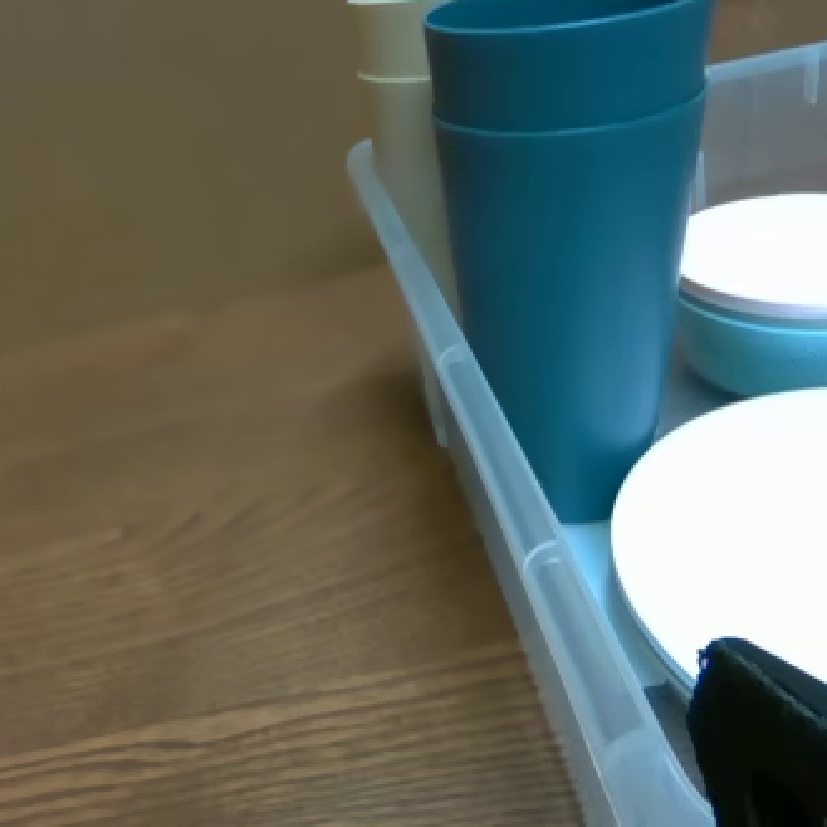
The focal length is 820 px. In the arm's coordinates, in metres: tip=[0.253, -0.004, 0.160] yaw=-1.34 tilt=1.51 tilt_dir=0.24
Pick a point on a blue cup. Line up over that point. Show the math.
Blue cup: at (566, 51)
Spot straight below the gripper: below the image
Gap right in the image: about 0.084 m
Gap up in the image: about 0.183 m
Image right, in the arm's axes = (cos(yaw), sin(yaw)) = (cos(-1.34), sin(-1.34)) = (0.229, -0.973)
Image up, in the arm's axes = (-sin(yaw), cos(yaw)) = (0.973, 0.229)
Move = gap right * image right + gap up * image up = 0.084 * (0.229, -0.973) + 0.183 * (0.973, 0.229) = (0.197, -0.040) m
Goal = tip + move = (0.253, -0.004) + (0.197, -0.040) = (0.450, -0.044) m
Distance to move = sqrt(0.197^2 + (-0.040)^2) = 0.201 m
Already lined up (within 0.02 m)? 0.201 >= 0.02, so no
